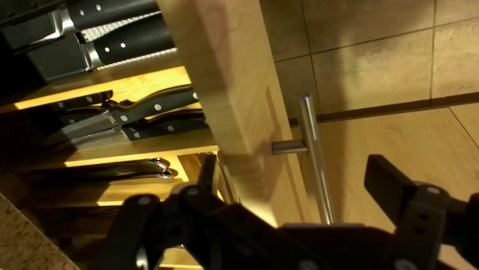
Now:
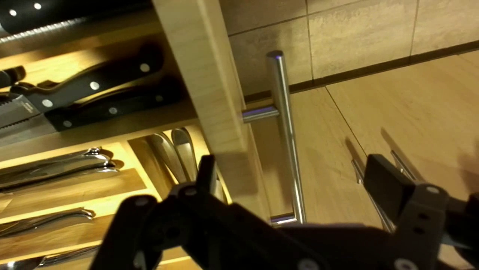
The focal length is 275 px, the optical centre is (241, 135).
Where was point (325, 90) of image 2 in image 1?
[450, 110]
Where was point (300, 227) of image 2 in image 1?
on the gripper
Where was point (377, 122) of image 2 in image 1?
out of view
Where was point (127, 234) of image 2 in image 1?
on the gripper
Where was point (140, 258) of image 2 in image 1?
on the gripper
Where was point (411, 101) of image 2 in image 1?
out of view
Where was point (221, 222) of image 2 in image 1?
on the gripper
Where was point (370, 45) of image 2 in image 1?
out of view
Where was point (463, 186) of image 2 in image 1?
out of view
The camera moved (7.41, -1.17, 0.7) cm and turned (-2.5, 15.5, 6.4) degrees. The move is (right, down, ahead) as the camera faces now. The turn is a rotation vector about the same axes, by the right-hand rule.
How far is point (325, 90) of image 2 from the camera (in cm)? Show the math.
Same point in image 1: (450, 110)
Lens distortion: small
Without the rotation = (450, 110) rotated by (2.5, -15.5, -6.4) degrees = (348, 86)
Parallax in x = 348 - 325 = 23 px
Pixels from centre = 348 - 241 = 107 px
Depth = (focal length * move right - pixels from centre * move ahead) / parallax = (275 * 7.41 - 107 * 0.7) / 23 = (2037.75 - 74.9) / 23 = 1962.85 / 23 = 85.3 cm
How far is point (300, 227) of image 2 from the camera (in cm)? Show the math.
Same point in image 1: it moves with the camera, so can't triangulate
Depth by eye ≈ 9.7 cm
